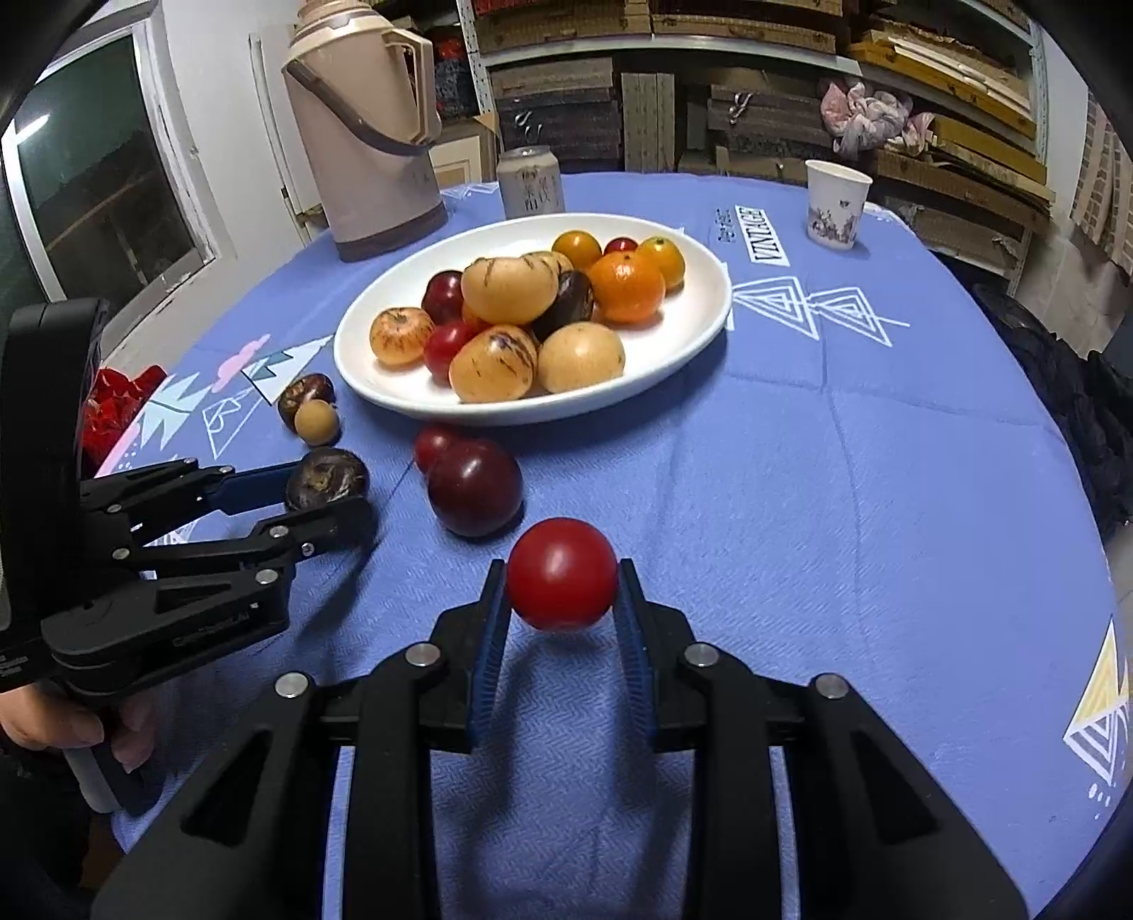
<question>Depth to the tan round fruit located at (580, 356), please. Report lengths in millimeters.</question>
<answer>197 mm</answer>
<question>Can you estimate how wide the red cherry tomato located at (560, 567) actually is? Report lengths in millimeters.</question>
<answer>28 mm</answer>
<question>Which is farther from the spot the photo was taken from, the red cherry tomato located at (560, 567) or the oval white plate?</question>
<answer>The oval white plate</answer>
